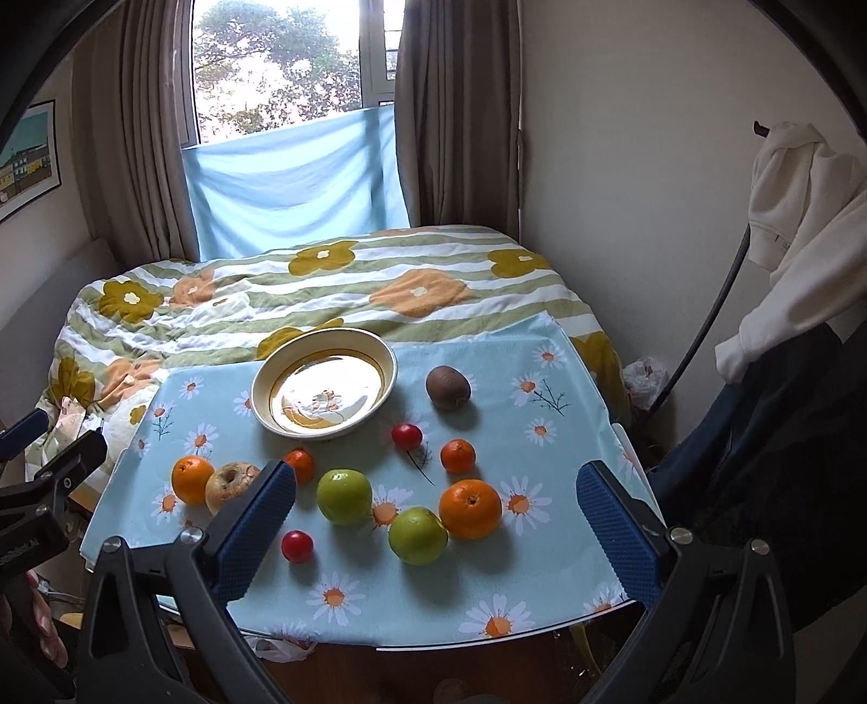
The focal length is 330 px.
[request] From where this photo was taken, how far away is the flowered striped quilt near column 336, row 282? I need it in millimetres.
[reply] Roughly 1028 mm.
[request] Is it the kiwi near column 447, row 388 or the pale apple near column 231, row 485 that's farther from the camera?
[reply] The kiwi.
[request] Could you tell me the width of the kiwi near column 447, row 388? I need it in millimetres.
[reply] Roughly 49 mm.
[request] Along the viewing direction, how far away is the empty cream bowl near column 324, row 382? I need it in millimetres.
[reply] Roughly 438 mm.
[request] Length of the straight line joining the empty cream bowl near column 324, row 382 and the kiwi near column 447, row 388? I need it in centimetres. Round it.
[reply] Roughly 17 cm.
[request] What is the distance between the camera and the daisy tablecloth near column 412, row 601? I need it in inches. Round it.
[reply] Roughly 10 in.
